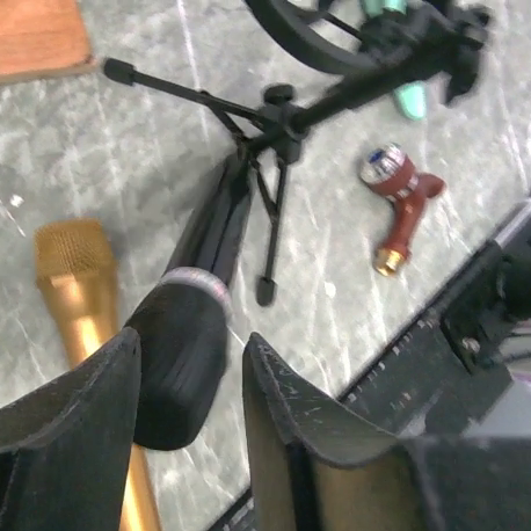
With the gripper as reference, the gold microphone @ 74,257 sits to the left.
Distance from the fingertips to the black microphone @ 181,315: five centimetres.
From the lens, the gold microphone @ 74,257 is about twenty-seven centimetres away.
